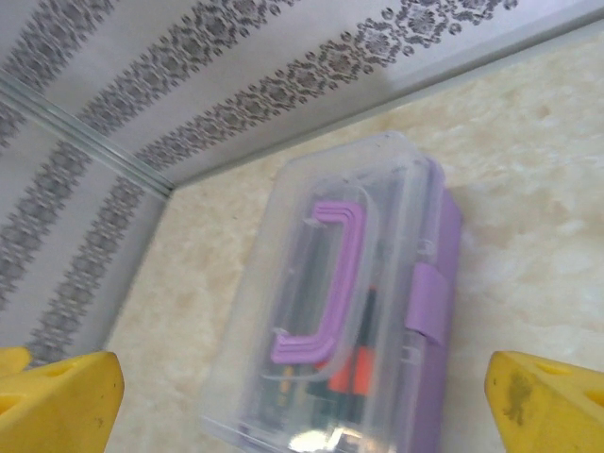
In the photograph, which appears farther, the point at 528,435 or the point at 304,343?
the point at 304,343

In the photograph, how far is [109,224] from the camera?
2.676 feet

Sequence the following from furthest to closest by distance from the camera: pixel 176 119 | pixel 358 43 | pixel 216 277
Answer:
pixel 176 119 → pixel 216 277 → pixel 358 43

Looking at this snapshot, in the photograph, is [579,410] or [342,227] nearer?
[579,410]

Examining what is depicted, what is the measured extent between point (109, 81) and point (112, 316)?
475mm

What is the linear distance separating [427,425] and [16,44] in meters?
0.803

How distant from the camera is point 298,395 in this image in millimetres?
253

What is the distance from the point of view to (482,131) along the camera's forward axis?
392mm

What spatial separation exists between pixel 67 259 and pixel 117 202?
0.162 meters

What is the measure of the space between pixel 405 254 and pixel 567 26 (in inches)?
13.78

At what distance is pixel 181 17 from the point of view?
1.650 ft

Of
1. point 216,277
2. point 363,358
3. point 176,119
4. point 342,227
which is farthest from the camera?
point 176,119

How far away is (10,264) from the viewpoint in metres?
0.674

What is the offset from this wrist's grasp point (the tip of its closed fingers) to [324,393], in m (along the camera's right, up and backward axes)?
(0.014, -0.073, -0.154)

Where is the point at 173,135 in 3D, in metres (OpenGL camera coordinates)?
(-0.259, 0.191, -0.743)

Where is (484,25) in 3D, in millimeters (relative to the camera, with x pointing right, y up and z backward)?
(210, 237, -423)

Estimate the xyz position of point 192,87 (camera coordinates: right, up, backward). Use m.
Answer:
(-0.181, 0.238, -0.614)

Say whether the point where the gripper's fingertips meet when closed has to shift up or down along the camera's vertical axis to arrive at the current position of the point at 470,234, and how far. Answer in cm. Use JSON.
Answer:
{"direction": "up", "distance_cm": 3.2}

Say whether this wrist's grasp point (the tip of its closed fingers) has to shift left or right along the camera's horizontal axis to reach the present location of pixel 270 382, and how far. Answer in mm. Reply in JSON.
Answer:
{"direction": "left", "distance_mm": 23}

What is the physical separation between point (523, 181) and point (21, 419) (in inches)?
14.92

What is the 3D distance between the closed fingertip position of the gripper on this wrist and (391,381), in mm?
166

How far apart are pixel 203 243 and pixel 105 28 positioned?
361 mm

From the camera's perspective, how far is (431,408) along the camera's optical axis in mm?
271

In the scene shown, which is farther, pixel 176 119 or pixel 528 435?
pixel 176 119

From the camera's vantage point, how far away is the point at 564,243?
0.291 meters

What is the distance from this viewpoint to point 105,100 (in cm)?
69.3

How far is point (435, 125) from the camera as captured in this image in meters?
0.438
